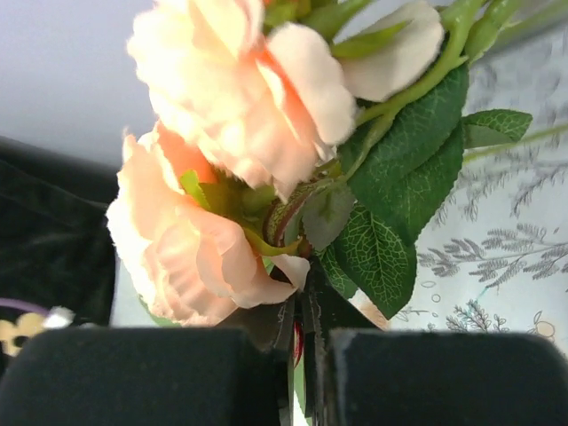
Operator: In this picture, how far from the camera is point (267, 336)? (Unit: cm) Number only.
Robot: 7.3
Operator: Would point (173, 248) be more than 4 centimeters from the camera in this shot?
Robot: yes
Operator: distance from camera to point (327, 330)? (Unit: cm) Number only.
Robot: 7.6
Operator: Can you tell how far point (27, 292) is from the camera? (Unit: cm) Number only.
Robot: 49.8
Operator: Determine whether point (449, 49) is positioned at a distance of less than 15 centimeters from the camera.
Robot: yes
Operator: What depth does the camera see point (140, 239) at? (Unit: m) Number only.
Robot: 0.089
